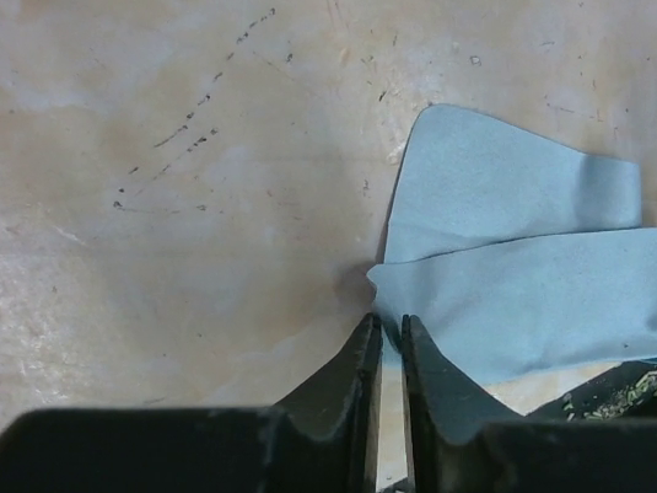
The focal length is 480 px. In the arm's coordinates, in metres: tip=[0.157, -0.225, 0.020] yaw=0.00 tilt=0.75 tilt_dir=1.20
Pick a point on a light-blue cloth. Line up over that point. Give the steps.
Light-blue cloth: at (515, 296)
Where the gripper would land: (381, 317)
Gap right in the image ≈ 0.048 m
Gap up in the image ≈ 0.004 m
Image right, in the arm's axes = (cos(yaw), sin(yaw)) = (cos(0.00), sin(0.00)) = (1.000, 0.000)
Image up, in the arm's axes = (-sin(yaw), cos(yaw)) = (0.000, 1.000)
Move = gap right × image right + gap up × image up = 0.048 × (1.000, 0.000) + 0.004 × (0.000, 1.000) = (0.048, 0.004) m
Goal = tip + move = (0.157, -0.225) + (0.048, 0.004) = (0.205, -0.221) m
Length of the move = √(0.048² + 0.004²) = 0.048 m
Lined up already (within 0.02 m)? 0.048 ≥ 0.02, so no
